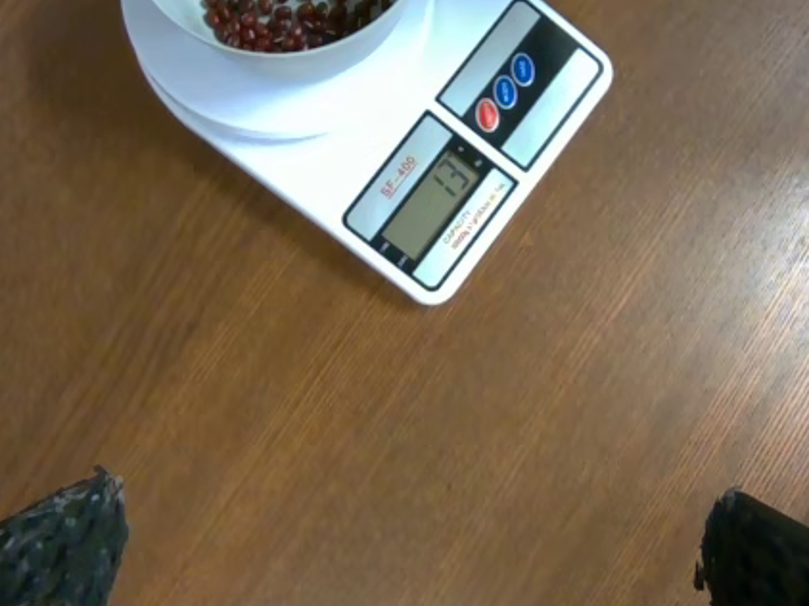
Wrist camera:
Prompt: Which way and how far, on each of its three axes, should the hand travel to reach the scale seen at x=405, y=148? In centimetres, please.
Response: 0.9 cm to the left / 0.7 cm up / 22.2 cm forward

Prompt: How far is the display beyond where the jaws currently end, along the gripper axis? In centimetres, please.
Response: 21.9 cm

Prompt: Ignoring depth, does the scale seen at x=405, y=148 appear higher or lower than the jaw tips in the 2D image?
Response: higher

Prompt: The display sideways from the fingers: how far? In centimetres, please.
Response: 1.3 cm to the right

